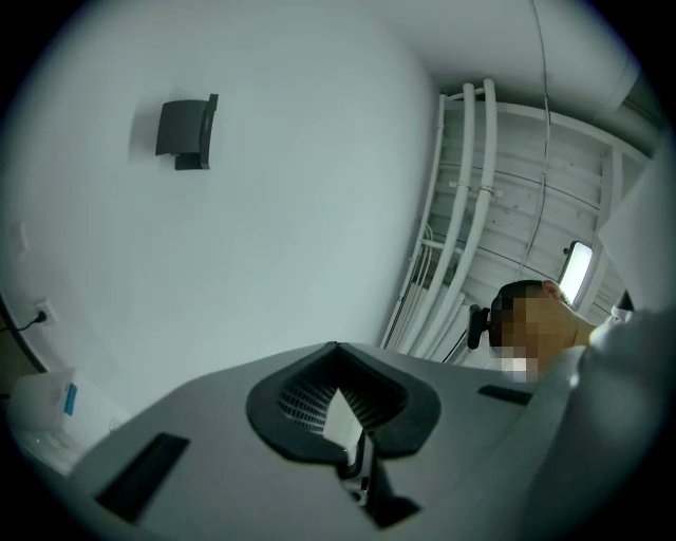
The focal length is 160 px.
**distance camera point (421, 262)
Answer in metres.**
1.347

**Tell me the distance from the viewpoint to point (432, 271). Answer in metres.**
1.346

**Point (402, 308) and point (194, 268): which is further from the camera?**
point (402, 308)

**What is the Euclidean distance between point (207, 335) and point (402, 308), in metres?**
1.511

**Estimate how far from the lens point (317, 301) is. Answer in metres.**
0.841

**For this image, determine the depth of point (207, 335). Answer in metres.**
0.511

